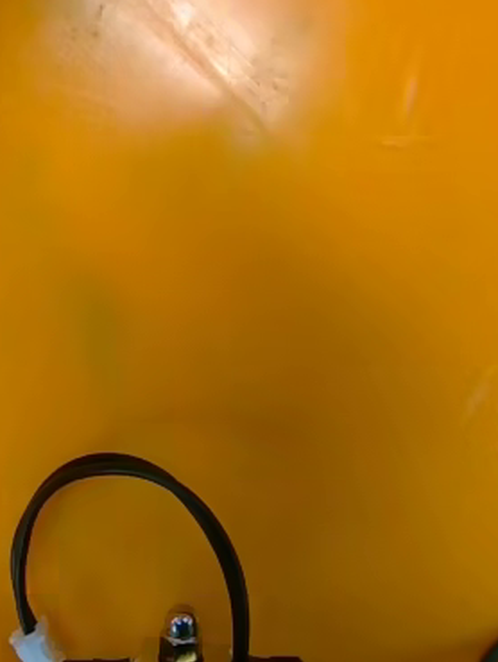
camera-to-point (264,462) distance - 110 millimetres
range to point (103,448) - 108 millimetres
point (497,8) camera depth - 100 millimetres
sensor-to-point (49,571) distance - 112 millimetres
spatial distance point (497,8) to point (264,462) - 73 millimetres
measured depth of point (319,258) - 105 millimetres
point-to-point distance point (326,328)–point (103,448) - 39 millimetres
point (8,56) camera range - 95 millimetres
